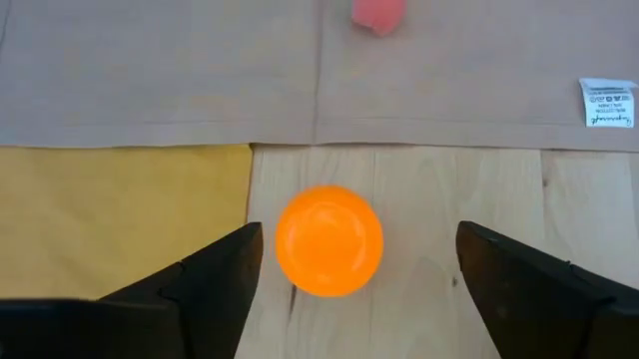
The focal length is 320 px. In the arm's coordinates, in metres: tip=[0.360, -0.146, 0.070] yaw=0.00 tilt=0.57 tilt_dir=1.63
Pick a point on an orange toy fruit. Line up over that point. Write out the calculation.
Orange toy fruit: pixel (329, 238)
Where the gripper would land: (349, 242)
Offset right in the image ~ -0.008 m
Offset up in the image ~ 0.001 m
Image right, in the arm's axes = (cos(yaw), sin(yaw)) = (cos(0.00), sin(0.00)) = (1.000, 0.000)
Image up, in the arm's axes = (-sin(yaw), cos(yaw)) = (0.000, 1.000)
Move = offset right * image right + offset up * image up = -0.008 * (1.000, 0.000) + 0.001 * (0.000, 1.000) = (-0.008, 0.001) m
Goal = tip + move = (0.360, -0.146) + (-0.008, 0.001) = (0.352, -0.145) m
Length of the move = sqrt((-0.008)**2 + 0.001**2) = 0.008 m
Lined up to begin with (within 0.02 m)? 0.008 < 0.02, so yes
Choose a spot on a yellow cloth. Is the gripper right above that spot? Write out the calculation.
Yellow cloth: pixel (112, 210)
Where the gripper would land: (349, 242)
Offset right in the image ~ -0.127 m
Offset up in the image ~ 0.017 m
Image right, in the arm's axes = (cos(yaw), sin(yaw)) = (cos(0.00), sin(0.00)) = (1.000, 0.000)
Image up, in the arm's axes = (-sin(yaw), cos(yaw)) = (0.000, 1.000)
Move = offset right * image right + offset up * image up = -0.127 * (1.000, 0.000) + 0.017 * (0.000, 1.000) = (-0.127, 0.017) m
Goal = tip + move = (0.360, -0.146) + (-0.127, 0.017) = (0.233, -0.129) m
Length of the move = sqrt((-0.127)**2 + 0.017**2) = 0.128 m
Lined up (within 0.02 m)? 0.128 >= 0.02, so no
